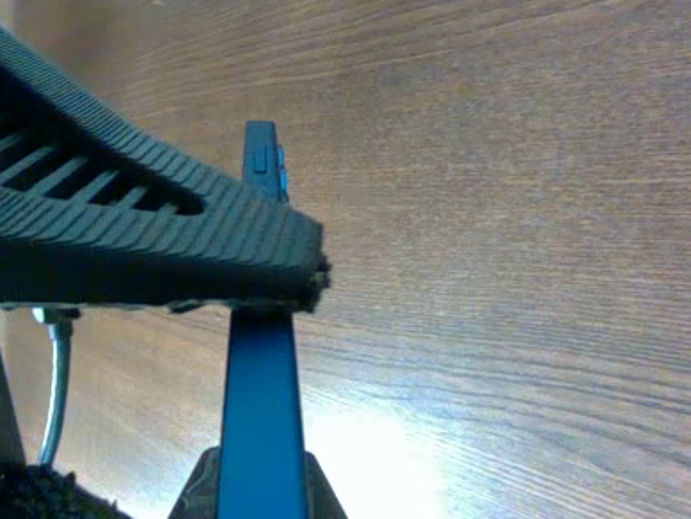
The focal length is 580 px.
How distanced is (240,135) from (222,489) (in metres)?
0.35

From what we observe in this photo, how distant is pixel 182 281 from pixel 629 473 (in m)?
0.22

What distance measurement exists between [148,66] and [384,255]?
11.96 inches

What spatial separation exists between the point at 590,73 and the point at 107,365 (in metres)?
0.46

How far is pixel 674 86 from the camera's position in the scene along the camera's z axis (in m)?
0.22

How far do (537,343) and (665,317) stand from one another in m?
0.05

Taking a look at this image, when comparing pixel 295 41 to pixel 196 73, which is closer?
pixel 295 41

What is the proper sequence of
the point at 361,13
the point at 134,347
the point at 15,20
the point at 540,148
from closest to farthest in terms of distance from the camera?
the point at 540,148
the point at 361,13
the point at 134,347
the point at 15,20

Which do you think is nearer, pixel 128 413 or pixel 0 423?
pixel 0 423

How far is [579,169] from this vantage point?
0.24m

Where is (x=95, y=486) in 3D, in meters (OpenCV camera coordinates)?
(-0.250, 0.227, 0.545)

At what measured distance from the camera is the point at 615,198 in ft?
0.75

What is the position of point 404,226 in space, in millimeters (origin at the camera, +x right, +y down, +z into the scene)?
(28, -16, 295)

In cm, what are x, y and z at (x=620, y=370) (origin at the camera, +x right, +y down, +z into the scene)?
(10.1, 4.1, 22.7)

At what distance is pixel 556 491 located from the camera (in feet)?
0.79

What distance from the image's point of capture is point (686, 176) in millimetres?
215

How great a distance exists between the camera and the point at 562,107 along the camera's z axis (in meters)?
0.24

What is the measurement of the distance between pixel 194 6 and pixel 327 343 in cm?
27.9

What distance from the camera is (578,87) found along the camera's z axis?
0.24m

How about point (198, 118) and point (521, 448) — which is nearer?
point (521, 448)

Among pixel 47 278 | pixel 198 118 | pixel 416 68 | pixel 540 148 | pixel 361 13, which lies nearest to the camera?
pixel 47 278

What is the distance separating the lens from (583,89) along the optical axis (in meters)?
0.24

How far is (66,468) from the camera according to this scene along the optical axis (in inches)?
23.36
